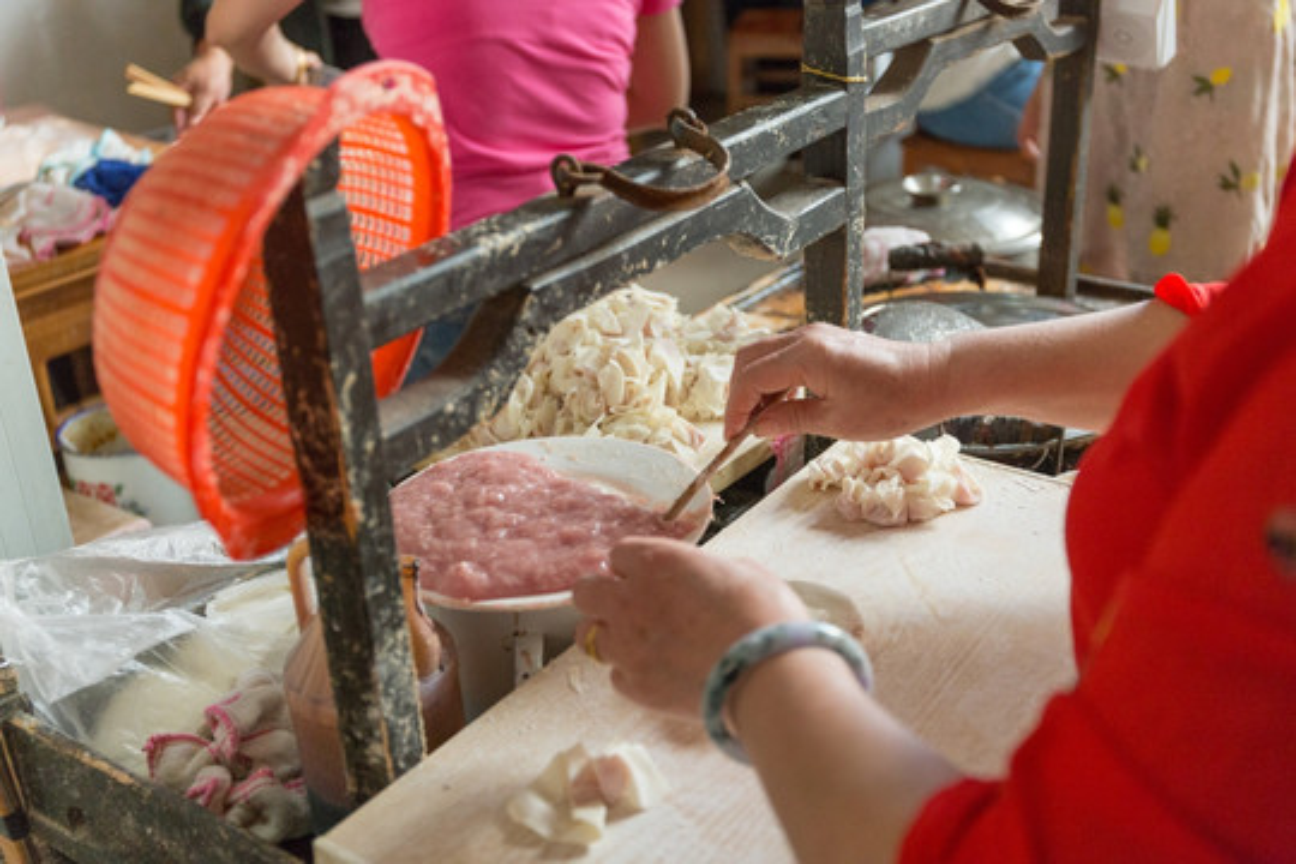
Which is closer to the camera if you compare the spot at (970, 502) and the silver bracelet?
The silver bracelet.
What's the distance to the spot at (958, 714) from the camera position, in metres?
About 1.16 meters.
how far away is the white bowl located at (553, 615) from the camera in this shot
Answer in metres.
About 1.24 meters.
